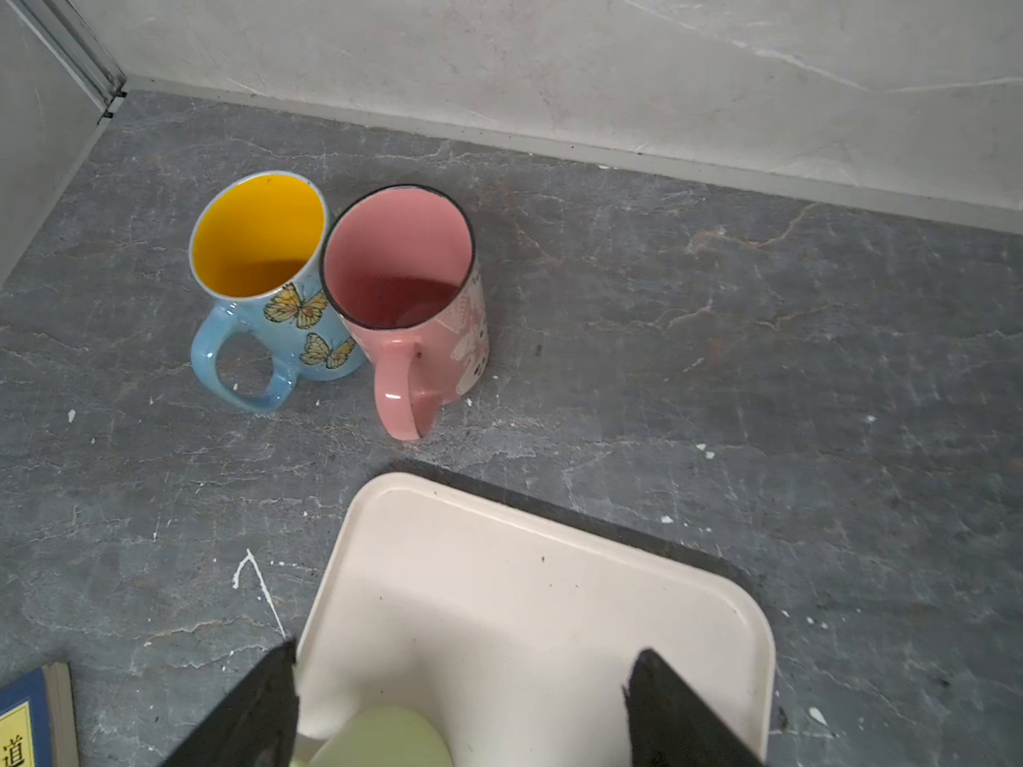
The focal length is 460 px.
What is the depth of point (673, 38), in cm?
32.6
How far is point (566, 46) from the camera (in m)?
0.354
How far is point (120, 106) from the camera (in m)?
0.493
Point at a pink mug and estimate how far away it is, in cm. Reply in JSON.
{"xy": [399, 270], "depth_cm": 30.1}
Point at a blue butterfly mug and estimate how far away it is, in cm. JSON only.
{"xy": [263, 225], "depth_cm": 30.1}
